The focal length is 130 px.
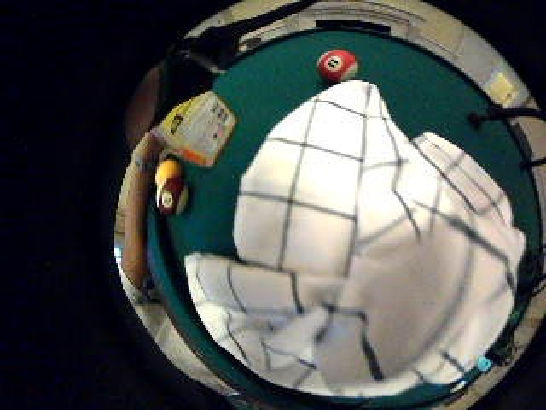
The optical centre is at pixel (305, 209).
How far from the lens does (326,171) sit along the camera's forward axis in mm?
109

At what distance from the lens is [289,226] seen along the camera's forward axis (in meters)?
0.108

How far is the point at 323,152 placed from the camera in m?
0.112

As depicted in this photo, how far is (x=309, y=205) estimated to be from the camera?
0.107 meters

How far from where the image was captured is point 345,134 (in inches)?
4.38

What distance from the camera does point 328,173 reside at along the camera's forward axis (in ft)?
0.356

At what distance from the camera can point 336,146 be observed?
11.1 centimetres

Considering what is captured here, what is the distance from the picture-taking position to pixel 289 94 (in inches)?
6.48

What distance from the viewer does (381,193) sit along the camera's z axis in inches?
3.65
